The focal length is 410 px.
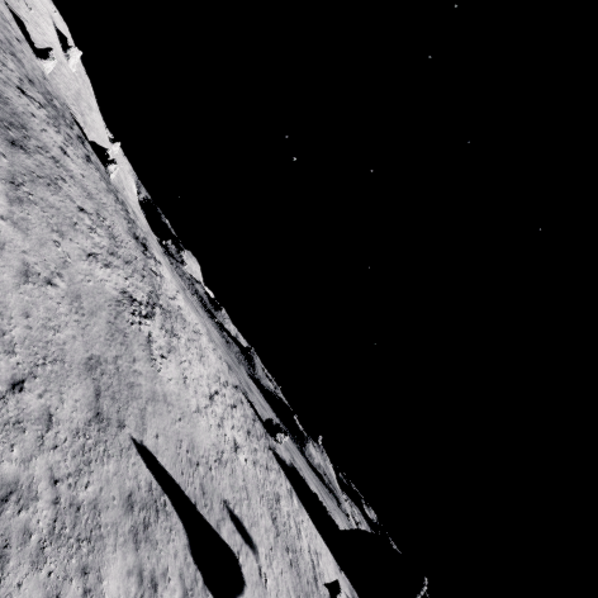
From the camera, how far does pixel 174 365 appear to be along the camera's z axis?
19.1 m

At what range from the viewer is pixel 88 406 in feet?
33.6

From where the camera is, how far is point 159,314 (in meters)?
21.3

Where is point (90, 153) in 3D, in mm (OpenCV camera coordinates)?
(-16321, -11203, 30693)

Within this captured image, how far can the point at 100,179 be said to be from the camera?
26.2 m

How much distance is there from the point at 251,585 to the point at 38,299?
12.6m

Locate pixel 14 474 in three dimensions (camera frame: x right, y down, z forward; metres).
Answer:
(-4.97, 3.05, 6.66)

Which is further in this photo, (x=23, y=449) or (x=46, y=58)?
(x=46, y=58)

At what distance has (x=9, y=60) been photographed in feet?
66.3

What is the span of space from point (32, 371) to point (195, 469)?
28.3ft

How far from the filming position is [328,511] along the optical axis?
52.3 metres

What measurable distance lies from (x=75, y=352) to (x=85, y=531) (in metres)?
4.97

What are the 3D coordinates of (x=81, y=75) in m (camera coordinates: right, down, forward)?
(-42.06, -42.74, 76.14)

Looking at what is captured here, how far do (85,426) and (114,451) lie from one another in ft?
4.02

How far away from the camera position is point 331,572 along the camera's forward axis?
105 feet

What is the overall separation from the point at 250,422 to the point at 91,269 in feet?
63.7

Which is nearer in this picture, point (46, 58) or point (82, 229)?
point (82, 229)

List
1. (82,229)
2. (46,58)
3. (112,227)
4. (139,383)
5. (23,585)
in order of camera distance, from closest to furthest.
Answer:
(23,585)
(139,383)
(82,229)
(112,227)
(46,58)

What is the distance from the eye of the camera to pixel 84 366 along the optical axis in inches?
436

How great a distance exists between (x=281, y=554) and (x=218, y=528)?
27.7ft

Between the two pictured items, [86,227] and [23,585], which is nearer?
[23,585]

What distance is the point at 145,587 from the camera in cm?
857

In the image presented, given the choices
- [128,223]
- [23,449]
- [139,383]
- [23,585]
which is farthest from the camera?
[128,223]
